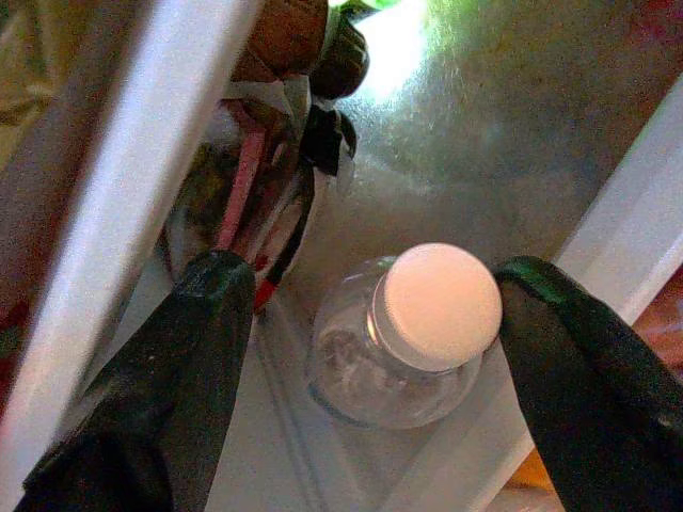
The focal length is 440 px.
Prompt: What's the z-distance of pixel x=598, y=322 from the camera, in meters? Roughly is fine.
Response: 0.07 meters

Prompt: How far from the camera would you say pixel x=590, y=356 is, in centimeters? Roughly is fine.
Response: 7 centimeters

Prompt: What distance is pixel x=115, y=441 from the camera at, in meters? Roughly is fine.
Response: 0.06 meters

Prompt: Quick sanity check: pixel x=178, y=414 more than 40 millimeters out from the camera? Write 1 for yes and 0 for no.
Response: 1

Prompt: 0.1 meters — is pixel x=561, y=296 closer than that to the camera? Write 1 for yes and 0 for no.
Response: 1

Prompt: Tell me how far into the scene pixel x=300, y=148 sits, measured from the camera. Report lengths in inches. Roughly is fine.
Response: 14 inches

